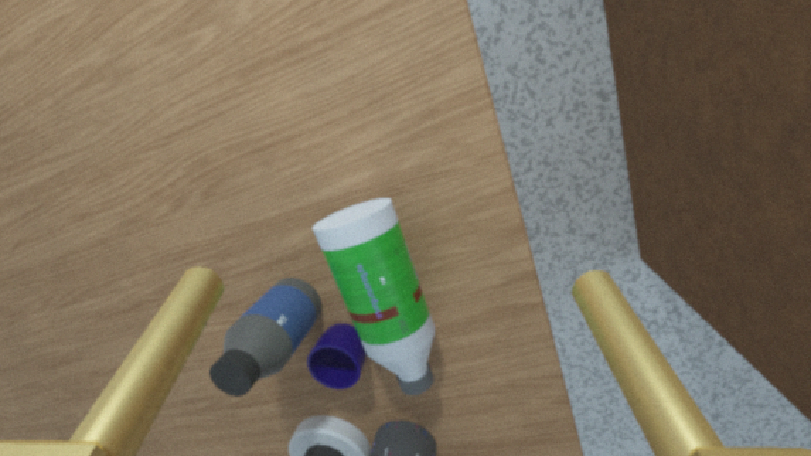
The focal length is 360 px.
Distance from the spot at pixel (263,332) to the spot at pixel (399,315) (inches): 3.9
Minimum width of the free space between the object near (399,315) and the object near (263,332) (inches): 1.6
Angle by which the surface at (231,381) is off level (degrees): 0
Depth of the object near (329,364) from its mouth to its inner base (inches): 1.2
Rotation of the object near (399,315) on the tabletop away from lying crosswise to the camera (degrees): 72
